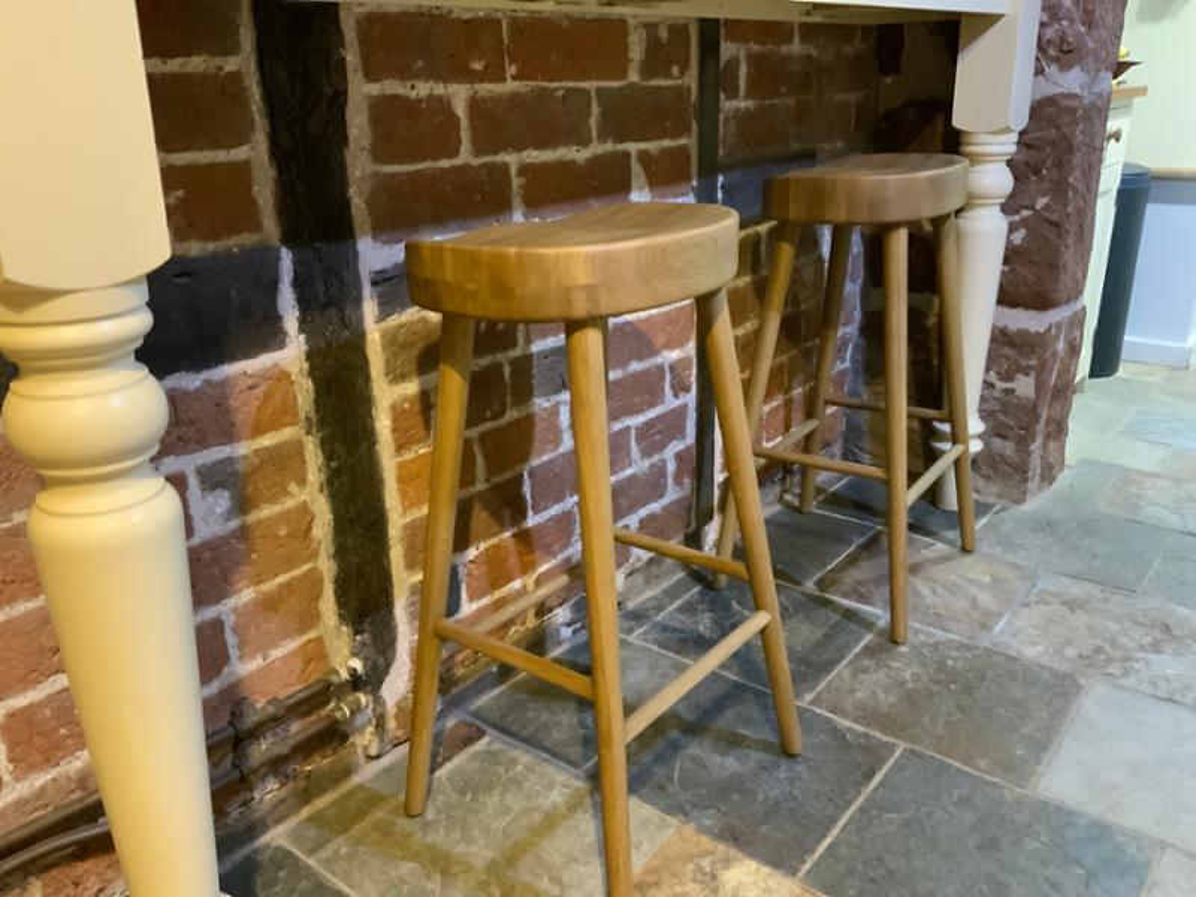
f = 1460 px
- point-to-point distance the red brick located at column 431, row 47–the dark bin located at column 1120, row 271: 2.31m.
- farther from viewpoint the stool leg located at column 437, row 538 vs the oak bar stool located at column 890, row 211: The oak bar stool.
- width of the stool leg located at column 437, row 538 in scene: 0.03m.
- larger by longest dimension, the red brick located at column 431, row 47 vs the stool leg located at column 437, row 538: The stool leg.
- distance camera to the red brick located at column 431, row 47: 1.92m.
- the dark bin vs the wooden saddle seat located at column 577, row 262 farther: The dark bin.
